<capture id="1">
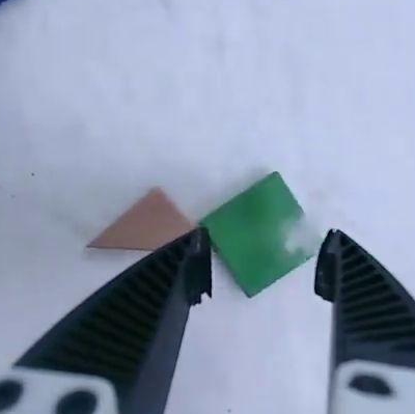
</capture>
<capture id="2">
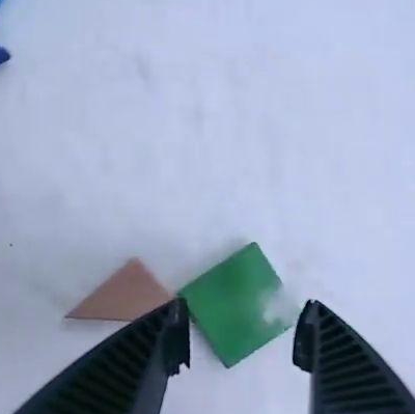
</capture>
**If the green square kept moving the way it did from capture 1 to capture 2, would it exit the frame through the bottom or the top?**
The bottom

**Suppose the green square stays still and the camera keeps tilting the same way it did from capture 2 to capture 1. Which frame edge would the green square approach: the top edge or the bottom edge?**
The top edge

